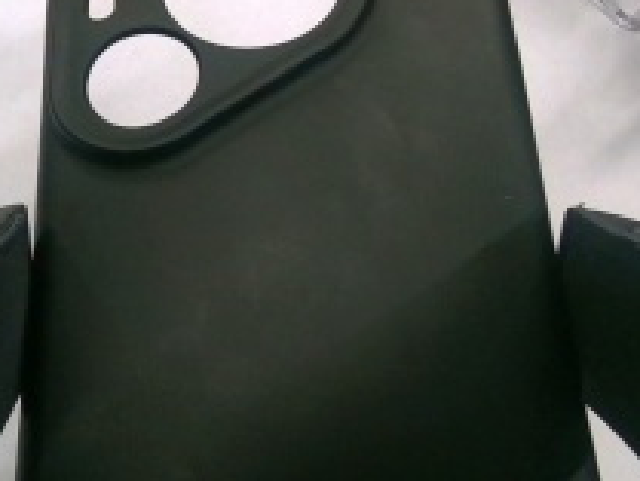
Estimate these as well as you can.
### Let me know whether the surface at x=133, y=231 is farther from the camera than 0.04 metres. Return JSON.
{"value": true}

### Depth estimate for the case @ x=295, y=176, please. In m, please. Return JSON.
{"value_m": 0.095}

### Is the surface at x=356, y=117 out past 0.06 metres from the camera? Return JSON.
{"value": true}

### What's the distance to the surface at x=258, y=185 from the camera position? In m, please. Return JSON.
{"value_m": 0.095}

